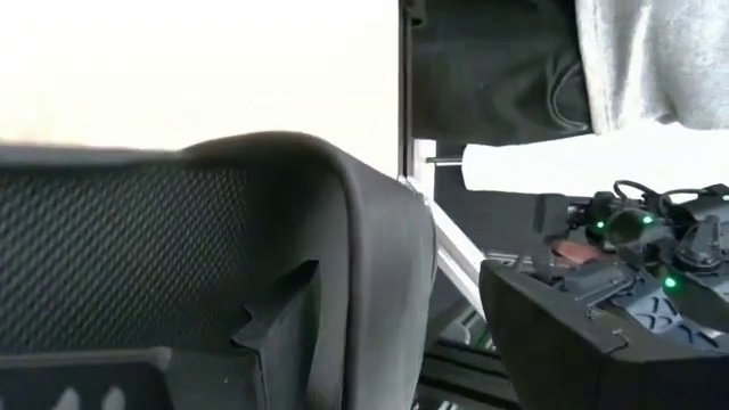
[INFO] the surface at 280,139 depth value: 85 millimetres.
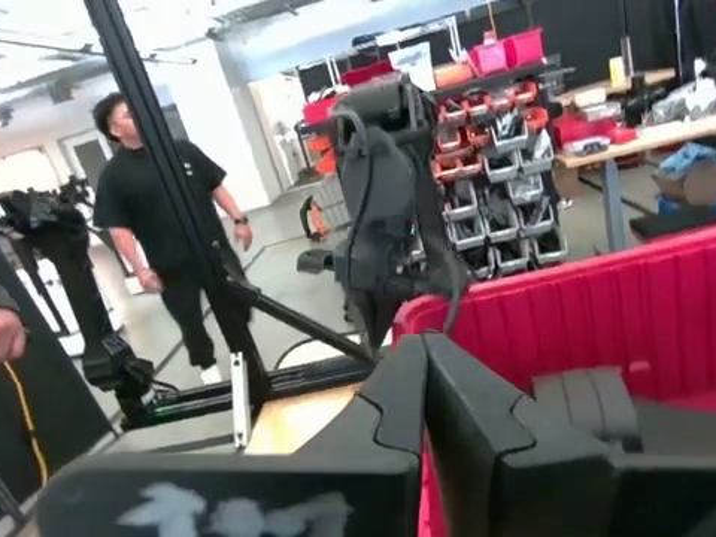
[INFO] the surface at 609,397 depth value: 410 millimetres.
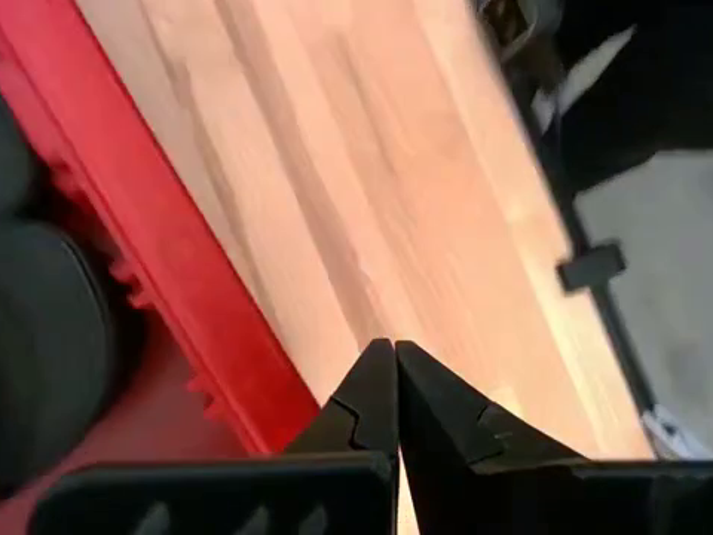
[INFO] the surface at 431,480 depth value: 77 millimetres.
